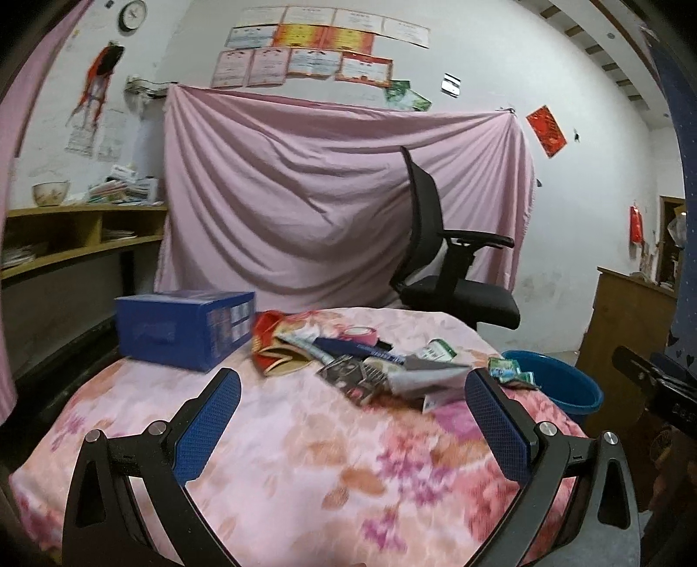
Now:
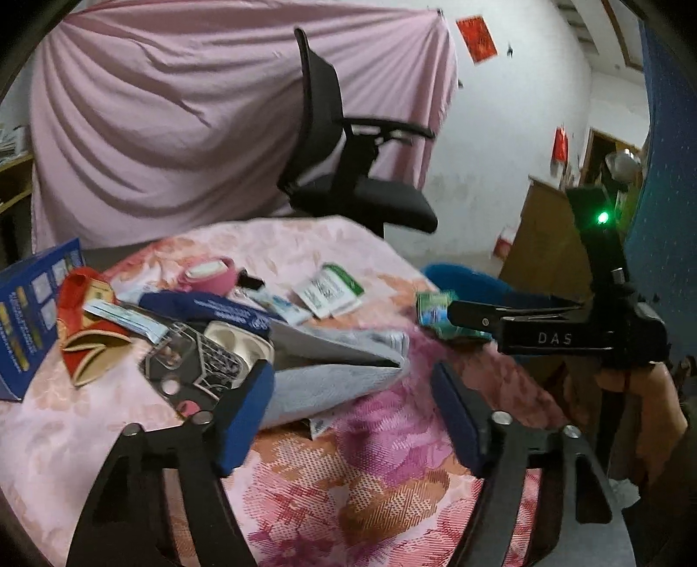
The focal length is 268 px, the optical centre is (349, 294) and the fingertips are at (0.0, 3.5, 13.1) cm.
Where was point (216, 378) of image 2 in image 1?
[372, 381]
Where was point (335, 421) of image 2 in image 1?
[435, 408]
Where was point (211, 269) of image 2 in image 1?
[362, 331]
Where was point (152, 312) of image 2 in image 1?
[324, 348]
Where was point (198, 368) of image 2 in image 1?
[360, 376]
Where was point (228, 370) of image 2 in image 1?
[379, 378]
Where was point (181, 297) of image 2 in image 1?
[345, 343]
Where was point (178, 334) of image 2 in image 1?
[346, 360]
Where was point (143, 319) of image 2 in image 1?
[319, 351]
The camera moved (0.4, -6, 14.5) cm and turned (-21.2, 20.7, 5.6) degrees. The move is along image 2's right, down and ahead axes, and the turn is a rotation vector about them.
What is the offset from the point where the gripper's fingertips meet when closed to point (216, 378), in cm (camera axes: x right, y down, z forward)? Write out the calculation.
Same point in image 1: (372, 381)
Lens distortion: large, but it has little effect on this depth
Corrected for the turn = (372, 381) rotated by (21.2, -20.7, -5.6) degrees = (277, 281)
Parallax in y = 281 − 378 = -97 px
Pixels from centre = 281 − 294 = -13 px
Depth = (focal length × move down − pixels from centre × move ahead) ÷ parallax = (268 × (-6) − (-13) × 14.5) ÷ (-97) = (-1608 − (-188.5)) ÷ (-97) = -1419.5 ÷ (-97) = 14.6 cm
Right of the camera ≈ -8.3 cm
Down from the camera ≈ 5.2 cm
Offset = (right, down, depth) − fingertips = (-8.3, 5.2, 14.6) − (0.0, 3.5, 13.1) = (-8.3, 1.7, 1.5) cm
Between the fingers? no
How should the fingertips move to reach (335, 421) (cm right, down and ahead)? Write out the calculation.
Same point in image 1: (435, 408)
Lens distortion: large, but it has little effect on this depth
Corrected for the turn = (435, 408) rotated by (21.2, -20.7, -5.6) degrees = (337, 296)
Parallax in y = 296 − 421 = -125 px
Pixels from centre = 296 − 294 = 2 px
Depth = (focal length × move down − pixels from centre × move ahead) ÷ parallax = (268 × (-6) − 2 × 14.5) ÷ (-125) = (-1608 − 29) ÷ (-125) = -1637 ÷ (-125) = 13.1 cm
Right of the camera ≈ -0.7 cm
Down from the camera ≈ 6.7 cm
Offset = (right, down, depth) − fingertips = (-0.7, 6.7, 13.1) − (0.0, 3.5, 13.1) = (-0.7, 3.2, 0.0) cm
Between the fingers? no
